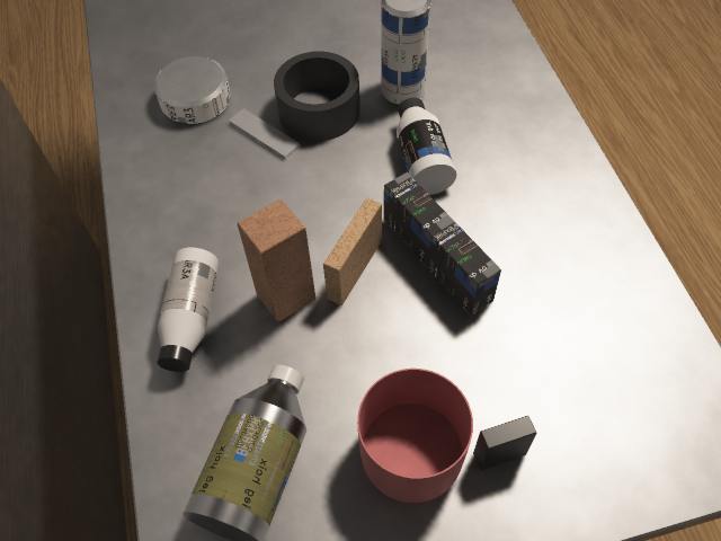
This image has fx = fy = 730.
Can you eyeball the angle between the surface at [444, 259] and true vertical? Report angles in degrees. ~1°
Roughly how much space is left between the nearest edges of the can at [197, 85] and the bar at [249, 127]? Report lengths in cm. ~1.7 cm
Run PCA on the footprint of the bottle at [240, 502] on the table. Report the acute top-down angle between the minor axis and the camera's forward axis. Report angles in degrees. ~71°
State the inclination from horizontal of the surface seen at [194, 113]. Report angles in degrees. ~90°
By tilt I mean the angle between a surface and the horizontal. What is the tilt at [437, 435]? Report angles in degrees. ~0°
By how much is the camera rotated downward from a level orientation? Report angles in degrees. ~57°
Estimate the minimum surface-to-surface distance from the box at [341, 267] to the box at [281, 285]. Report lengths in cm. ~1.1 cm
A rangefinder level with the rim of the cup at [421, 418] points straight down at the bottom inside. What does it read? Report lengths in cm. ~7.0 cm
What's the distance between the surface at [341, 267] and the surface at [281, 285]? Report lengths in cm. ~5.9 cm
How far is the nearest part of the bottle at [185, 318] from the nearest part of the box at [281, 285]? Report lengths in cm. ~3.9 cm
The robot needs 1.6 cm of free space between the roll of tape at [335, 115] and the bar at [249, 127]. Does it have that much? no
